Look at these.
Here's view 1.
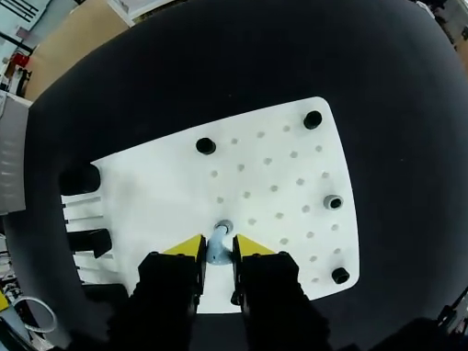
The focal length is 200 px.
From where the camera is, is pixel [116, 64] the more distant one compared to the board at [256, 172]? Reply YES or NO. YES
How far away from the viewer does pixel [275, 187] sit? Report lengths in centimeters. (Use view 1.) 13.5
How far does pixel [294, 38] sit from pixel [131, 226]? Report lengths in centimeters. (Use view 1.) 22.9
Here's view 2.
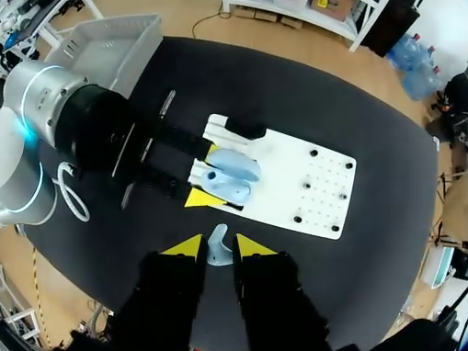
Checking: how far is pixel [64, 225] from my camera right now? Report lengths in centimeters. 32.3
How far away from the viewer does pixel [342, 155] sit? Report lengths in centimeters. 33.0
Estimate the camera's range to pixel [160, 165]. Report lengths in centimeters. 33.5
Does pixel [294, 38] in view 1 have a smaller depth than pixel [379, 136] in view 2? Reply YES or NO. YES
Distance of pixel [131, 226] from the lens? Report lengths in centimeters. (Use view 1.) 15.0
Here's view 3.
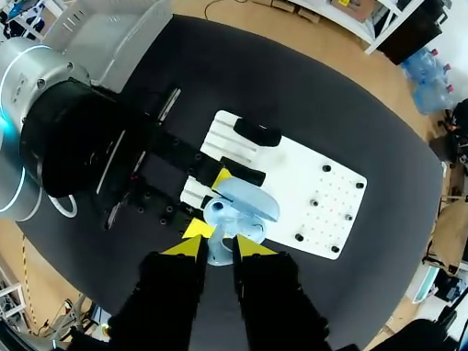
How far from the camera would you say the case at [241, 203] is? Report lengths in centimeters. 13.2
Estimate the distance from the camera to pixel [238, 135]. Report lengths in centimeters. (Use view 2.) 33.4
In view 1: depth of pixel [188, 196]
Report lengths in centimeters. 14.4
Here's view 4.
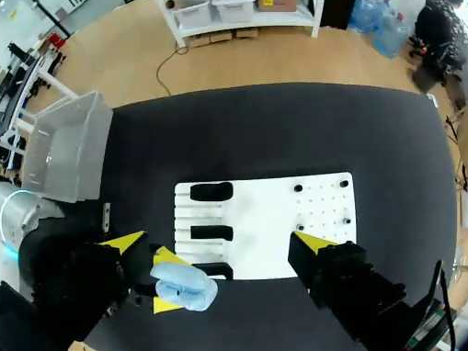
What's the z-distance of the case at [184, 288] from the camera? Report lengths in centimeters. 13.3
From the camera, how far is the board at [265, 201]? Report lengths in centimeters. 29.3
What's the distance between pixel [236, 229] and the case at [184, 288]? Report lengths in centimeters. 16.2
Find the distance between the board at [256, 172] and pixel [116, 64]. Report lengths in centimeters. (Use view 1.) 20.8
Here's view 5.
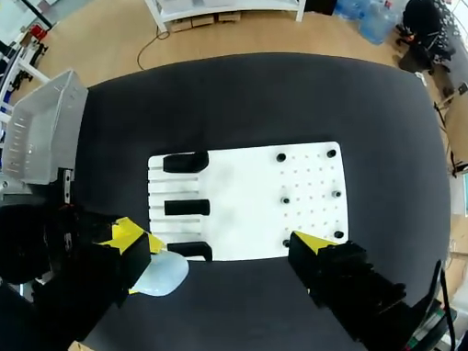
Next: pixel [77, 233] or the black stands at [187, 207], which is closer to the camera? pixel [77, 233]
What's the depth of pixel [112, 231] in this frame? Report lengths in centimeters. 11.9
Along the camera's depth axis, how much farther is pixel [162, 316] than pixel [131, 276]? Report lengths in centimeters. 17.7
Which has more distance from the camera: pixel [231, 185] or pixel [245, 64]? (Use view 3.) pixel [245, 64]
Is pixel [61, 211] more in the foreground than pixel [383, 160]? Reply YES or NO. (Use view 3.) YES
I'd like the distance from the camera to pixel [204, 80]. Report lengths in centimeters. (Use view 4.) 126.3
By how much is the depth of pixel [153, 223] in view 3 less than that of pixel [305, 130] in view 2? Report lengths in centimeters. 4.9
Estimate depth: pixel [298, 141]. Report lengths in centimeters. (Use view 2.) 33.3
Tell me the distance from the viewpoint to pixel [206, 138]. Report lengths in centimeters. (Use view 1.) 13.3
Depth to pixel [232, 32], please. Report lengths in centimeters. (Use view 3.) 30.7
